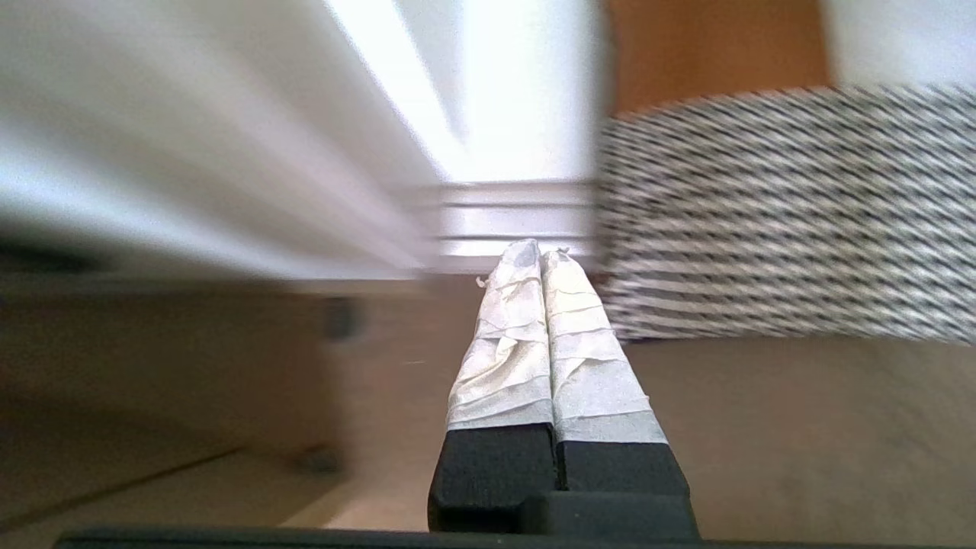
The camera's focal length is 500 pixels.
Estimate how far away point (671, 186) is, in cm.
48.5
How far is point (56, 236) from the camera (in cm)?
35.7
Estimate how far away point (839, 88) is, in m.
0.461
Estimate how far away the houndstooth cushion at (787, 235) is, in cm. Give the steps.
True size ~ 23.3 cm
Endpoints: (787, 92), (787, 335)
Size in the image = 335 - 92 = 243 px
Distance = focal length * true size / size in the image = 500 * 23.3 / 243 = 47.9 cm
